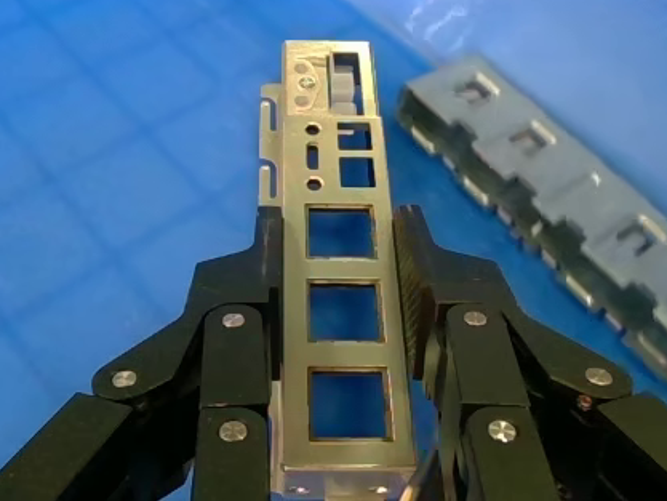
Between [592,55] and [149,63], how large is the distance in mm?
136

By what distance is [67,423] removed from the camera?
0.317ft

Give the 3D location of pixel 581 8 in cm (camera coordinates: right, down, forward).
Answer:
(6.9, -6.8, 19.6)

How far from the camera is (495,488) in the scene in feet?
0.29

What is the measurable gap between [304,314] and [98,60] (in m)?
0.12

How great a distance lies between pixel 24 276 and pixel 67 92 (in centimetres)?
6.6

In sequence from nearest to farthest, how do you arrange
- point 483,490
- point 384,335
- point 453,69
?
point 483,490, point 384,335, point 453,69

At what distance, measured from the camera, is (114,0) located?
23.8cm

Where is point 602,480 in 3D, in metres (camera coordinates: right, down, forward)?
(0.040, 0.034, 0.106)

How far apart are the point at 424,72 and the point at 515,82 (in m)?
0.03

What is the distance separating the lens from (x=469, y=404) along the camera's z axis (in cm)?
10.2

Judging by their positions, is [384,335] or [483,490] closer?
[483,490]

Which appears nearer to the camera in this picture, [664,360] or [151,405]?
[151,405]

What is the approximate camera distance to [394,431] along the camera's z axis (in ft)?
0.47

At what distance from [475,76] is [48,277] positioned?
14.0 centimetres

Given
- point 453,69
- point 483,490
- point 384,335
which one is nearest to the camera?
point 483,490

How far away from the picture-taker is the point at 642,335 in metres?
0.18

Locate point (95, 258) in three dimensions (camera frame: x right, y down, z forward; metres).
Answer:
(-0.063, 0.002, 0.182)

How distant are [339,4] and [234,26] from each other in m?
0.04

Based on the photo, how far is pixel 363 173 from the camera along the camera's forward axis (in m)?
0.19

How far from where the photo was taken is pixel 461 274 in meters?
0.14

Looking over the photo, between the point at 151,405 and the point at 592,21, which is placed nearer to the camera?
the point at 151,405

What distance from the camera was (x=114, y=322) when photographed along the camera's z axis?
17.3cm
